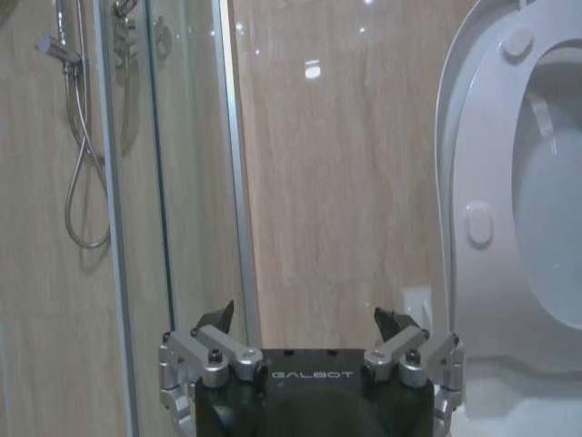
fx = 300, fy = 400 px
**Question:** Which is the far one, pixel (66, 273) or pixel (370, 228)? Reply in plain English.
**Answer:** Pixel (66, 273) is the farther one.

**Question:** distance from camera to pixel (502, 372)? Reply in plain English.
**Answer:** 0.410 m.

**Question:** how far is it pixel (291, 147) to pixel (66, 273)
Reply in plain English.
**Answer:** Estimated: 0.758 m.

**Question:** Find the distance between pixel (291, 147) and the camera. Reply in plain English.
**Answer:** Close to 0.826 m.

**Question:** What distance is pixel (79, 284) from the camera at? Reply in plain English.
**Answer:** Around 0.909 m.

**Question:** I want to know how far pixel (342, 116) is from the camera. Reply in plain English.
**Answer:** The depth is 0.811 m.

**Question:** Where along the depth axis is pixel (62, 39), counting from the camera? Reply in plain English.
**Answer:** I'd say 0.876 m.

